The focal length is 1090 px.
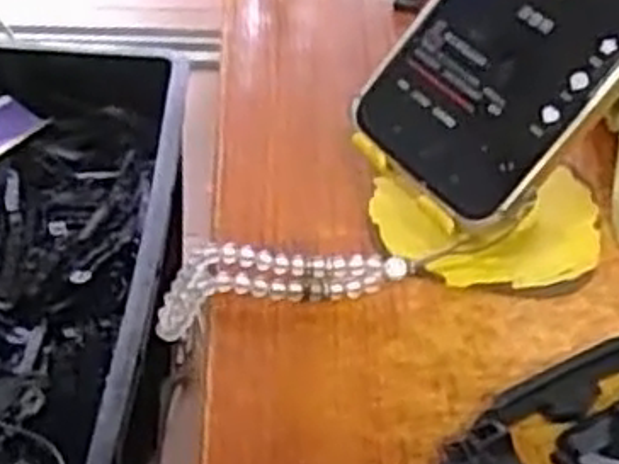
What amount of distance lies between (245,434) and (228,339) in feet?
0.142

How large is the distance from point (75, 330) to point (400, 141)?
1.572 ft

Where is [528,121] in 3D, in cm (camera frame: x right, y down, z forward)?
(7.6, -3.9, 39.4)

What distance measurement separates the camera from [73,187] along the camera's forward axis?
0.954m

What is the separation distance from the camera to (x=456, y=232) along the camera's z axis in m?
0.403

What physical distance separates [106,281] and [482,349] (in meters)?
0.510

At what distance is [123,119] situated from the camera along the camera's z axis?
103.0 centimetres

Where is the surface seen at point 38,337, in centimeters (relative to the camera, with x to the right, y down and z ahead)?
(-21.1, 8.2, 82.7)

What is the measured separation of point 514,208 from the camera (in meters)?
0.395

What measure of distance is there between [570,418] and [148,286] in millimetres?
490

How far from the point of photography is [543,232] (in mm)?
452

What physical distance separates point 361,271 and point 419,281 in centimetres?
2.5

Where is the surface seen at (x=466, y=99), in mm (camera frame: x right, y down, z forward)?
(57, -49, 409)

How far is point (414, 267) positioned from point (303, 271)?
0.042 m

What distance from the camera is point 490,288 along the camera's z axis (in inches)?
16.90

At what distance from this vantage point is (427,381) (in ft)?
1.295

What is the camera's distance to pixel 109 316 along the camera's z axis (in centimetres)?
83.5

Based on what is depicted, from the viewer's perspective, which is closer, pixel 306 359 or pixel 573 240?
pixel 306 359

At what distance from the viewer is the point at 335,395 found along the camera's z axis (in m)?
0.386
